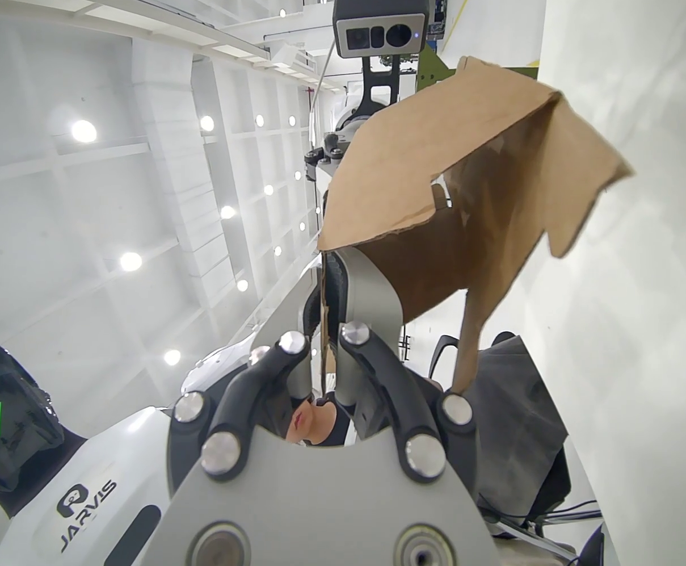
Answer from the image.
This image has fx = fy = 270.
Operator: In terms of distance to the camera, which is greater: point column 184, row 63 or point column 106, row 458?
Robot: Point column 184, row 63
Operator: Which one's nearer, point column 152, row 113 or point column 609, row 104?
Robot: Point column 609, row 104
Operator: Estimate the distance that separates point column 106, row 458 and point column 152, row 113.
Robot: About 489 centimetres
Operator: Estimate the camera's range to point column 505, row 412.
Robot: About 53 centimetres
